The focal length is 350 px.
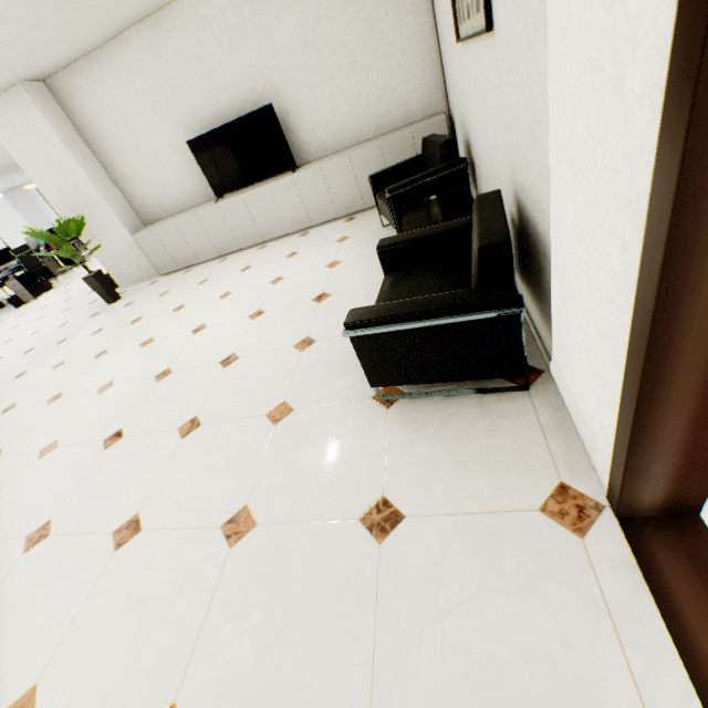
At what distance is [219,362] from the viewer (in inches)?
126

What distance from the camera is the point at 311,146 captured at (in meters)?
5.26

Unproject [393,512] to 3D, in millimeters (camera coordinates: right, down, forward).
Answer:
(174, 702, 1565)

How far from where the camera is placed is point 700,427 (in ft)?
3.12

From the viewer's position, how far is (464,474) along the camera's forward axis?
1593mm

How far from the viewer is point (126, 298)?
242 inches

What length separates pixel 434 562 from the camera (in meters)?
1.36

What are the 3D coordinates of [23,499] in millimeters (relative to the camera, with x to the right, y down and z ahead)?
(-2410, 1062, 2584)

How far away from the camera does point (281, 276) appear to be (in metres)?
4.37

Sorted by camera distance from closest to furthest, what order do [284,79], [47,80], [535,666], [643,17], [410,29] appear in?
[643,17]
[535,666]
[410,29]
[284,79]
[47,80]

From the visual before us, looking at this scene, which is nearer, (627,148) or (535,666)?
(627,148)

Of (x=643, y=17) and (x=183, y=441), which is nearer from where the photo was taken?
(x=643, y=17)

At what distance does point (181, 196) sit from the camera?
5.96 metres

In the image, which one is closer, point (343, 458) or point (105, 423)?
point (343, 458)

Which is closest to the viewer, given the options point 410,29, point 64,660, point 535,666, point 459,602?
point 535,666

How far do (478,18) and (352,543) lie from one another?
276 cm

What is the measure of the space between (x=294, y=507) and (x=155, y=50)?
6161mm

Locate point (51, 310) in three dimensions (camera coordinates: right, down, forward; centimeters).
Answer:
(-642, -93, 752)

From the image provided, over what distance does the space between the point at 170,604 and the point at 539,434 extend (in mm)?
1831

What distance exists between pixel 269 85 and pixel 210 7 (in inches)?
39.4

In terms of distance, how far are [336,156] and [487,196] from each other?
12.3 ft

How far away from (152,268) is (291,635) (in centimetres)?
670

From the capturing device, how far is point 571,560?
122cm
